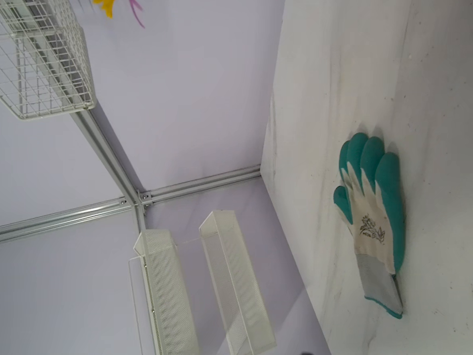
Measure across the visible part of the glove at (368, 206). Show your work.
Real size ≈ 22.6 cm
Edge pixels: (361, 133), (378, 303)
Apparent size = √((378 - 361)² + (303 - 133)²) = 171 px
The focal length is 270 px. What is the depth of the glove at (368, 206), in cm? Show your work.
Distance from the camera = focal length × real size / apparent size = 270 × 22.6 / 171 = 35.7 cm
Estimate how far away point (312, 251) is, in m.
0.612
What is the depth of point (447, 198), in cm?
25.7
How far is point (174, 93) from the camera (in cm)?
55.8
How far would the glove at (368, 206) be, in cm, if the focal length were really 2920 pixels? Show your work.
Distance from the camera = focal length × real size / apparent size = 2920 × 22.6 / 171 = 385.9 cm
